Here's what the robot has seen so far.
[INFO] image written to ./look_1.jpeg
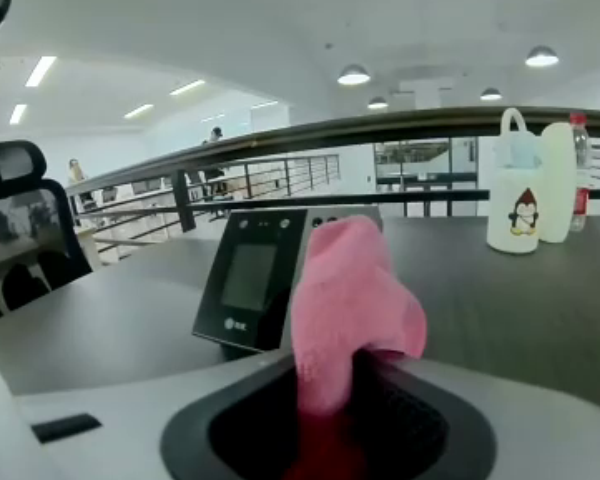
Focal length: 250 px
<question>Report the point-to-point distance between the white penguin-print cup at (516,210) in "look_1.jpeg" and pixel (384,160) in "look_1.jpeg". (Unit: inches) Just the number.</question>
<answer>300.4</answer>
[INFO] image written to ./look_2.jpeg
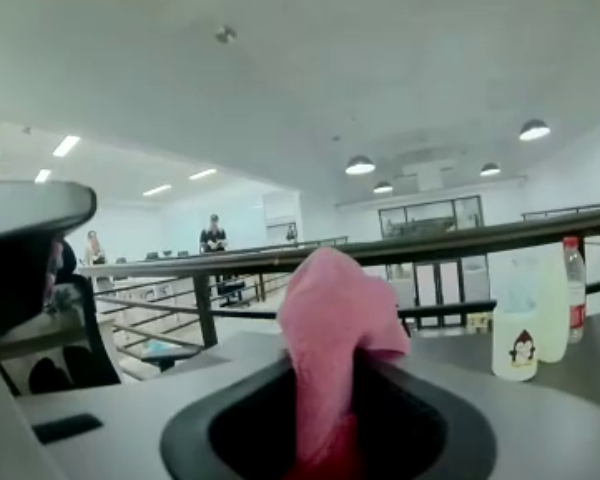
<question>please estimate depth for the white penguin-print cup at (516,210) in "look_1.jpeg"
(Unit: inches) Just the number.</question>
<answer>11.2</answer>
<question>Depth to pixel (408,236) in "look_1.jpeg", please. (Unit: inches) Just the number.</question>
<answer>18.7</answer>
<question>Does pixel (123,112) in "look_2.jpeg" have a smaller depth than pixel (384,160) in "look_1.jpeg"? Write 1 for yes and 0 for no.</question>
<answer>1</answer>
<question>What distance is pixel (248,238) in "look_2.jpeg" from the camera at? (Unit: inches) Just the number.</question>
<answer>247.4</answer>
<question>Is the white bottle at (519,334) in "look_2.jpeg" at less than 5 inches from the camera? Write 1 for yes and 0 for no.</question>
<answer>0</answer>
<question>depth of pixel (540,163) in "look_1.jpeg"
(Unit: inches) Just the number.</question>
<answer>10.0</answer>
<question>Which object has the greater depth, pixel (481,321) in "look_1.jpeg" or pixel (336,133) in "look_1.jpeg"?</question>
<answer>pixel (336,133) in "look_1.jpeg"</answer>
